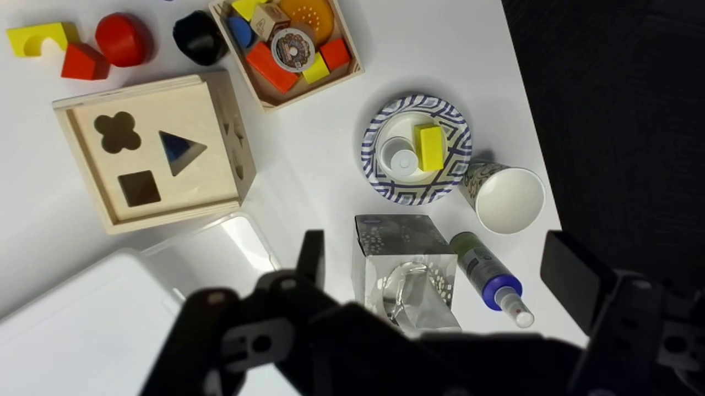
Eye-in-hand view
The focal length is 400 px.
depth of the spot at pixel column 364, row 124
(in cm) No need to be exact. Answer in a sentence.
Seen from the camera, the spot at pixel column 364, row 124 lies at a depth of 56 centimetres.
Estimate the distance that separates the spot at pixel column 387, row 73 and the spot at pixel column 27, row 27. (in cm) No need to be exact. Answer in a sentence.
The spot at pixel column 27, row 27 lies at a distance from the spot at pixel column 387, row 73 of about 42 centimetres.
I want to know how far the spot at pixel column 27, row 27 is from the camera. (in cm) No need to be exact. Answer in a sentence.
The estimated depth of the spot at pixel column 27, row 27 from the camera is 46 centimetres.
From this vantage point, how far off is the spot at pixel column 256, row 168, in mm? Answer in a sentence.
The spot at pixel column 256, row 168 is at a depth of 563 millimetres.
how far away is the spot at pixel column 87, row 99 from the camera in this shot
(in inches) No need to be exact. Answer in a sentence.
The camera sees the spot at pixel column 87, row 99 at a depth of 15 inches.
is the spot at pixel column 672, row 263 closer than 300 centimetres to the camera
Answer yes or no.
Yes.
